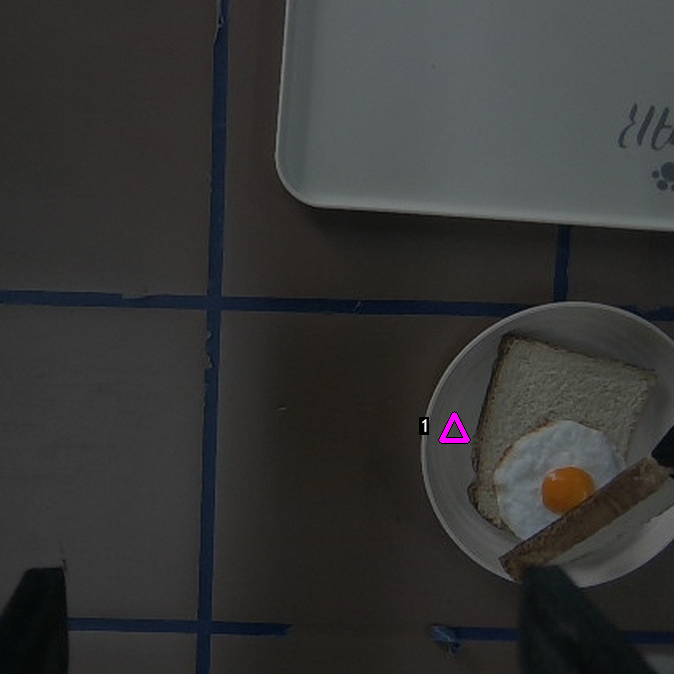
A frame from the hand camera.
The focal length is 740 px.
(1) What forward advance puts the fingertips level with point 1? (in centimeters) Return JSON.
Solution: {"estimate_cm": 35.4}
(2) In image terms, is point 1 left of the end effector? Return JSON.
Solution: {"estimate": false}
